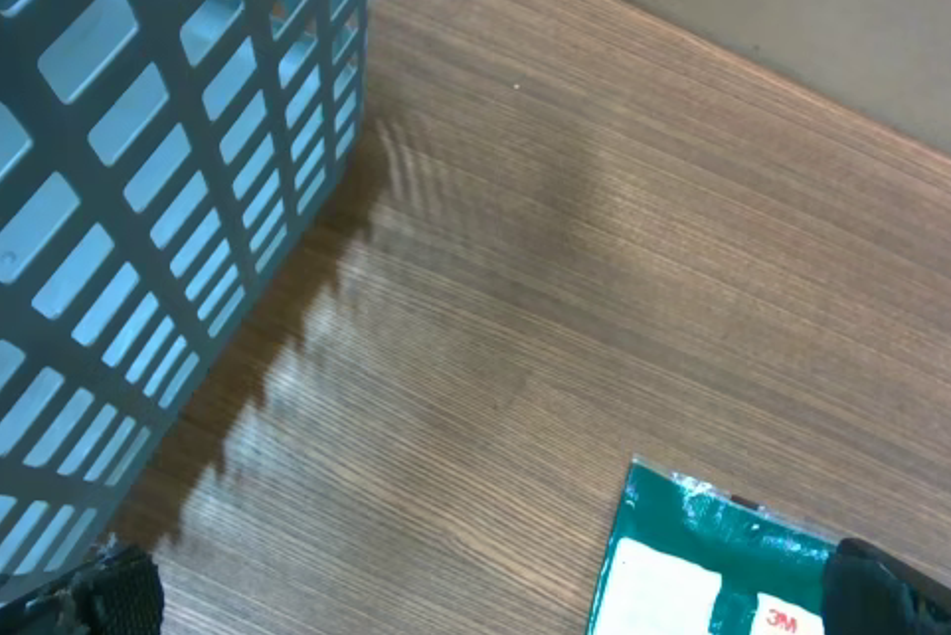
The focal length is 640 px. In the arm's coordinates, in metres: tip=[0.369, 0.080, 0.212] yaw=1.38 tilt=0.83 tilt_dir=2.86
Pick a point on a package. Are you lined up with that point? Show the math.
Package: at (706, 626)
Going straight down, the gripper lands at: (441, 594)
Offset right in the image ≈ 0.130 m
Offset up in the image ≈ -0.014 m
Image right, in the arm's axes = (cos(yaw), sin(yaw)) = (cos(1.38), sin(1.38)) = (0.190, 0.982)
Image up, in the arm's axes = (-sin(yaw), cos(yaw)) = (-0.982, 0.190)
Move = offset right × image right + offset up × image up = 0.130 × (0.190, 0.982) + (-0.014) × (-0.982, 0.190) = (0.038, 0.125) m
Target = tip + move = (0.369, 0.080) + (0.038, 0.125) = (0.407, 0.205) m
Distance to move = √(0.038² + 0.125²) = 0.131 m
Lined up (within 0.02 m)? 0.131 ≥ 0.02, so no
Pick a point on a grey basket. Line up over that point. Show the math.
Grey basket: at (109, 133)
Going straight down, the gripper lands at: (441, 594)
Offset right in the image ≈ -0.093 m
Offset up in the image ≈ 0.102 m
Image right, in the arm's axes = (cos(yaw), sin(yaw)) = (cos(1.38), sin(1.38)) = (0.190, 0.982)
Image up, in the arm's axes = (-sin(yaw), cos(yaw)) = (-0.982, 0.190)
Move = offset right × image right + offset up × image up = -0.093 × (0.190, 0.982) + 0.102 × (-0.982, 0.190) = (-0.118, -0.072) m
Target = tip + move = (0.369, 0.080) + (-0.118, -0.072) = (0.251, 0.008) m
Distance to move = √((-0.118)² + (-0.072)²) = 0.138 m
Lined up before moving (within 0.02 m)? 0.138 ≥ 0.02, so no
